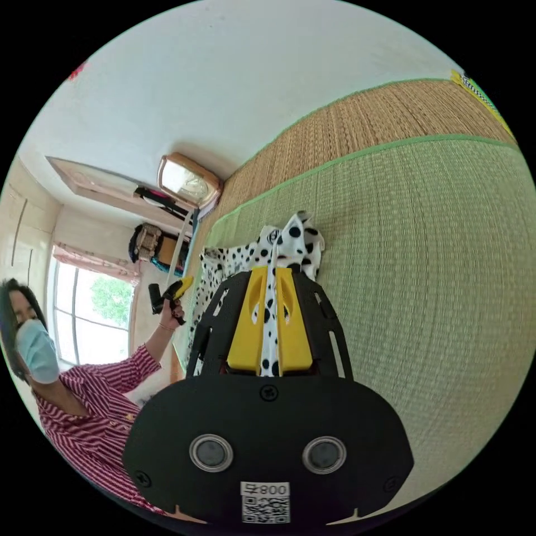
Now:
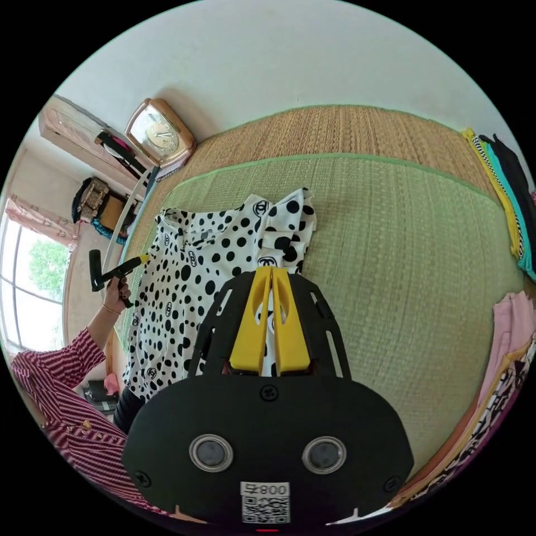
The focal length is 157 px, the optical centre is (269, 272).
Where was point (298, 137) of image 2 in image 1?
[299, 155]
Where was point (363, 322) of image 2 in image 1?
[379, 349]
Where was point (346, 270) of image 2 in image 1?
[358, 290]
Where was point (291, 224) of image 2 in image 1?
[298, 249]
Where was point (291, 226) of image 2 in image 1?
[299, 251]
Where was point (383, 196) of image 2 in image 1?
[392, 191]
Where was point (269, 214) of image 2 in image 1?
[277, 242]
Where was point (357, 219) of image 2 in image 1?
[366, 228]
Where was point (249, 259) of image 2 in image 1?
hidden
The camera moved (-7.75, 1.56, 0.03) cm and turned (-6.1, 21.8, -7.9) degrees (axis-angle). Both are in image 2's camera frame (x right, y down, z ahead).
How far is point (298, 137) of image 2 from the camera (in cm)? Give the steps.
Same point in image 1: (299, 155)
Lens distortion: too large to triangulate
Estimated depth ~ 31.3 cm
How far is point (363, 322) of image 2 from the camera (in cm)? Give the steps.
Same point in image 1: (379, 349)
Lens distortion: too large to triangulate
Estimated depth ~ 18.7 cm
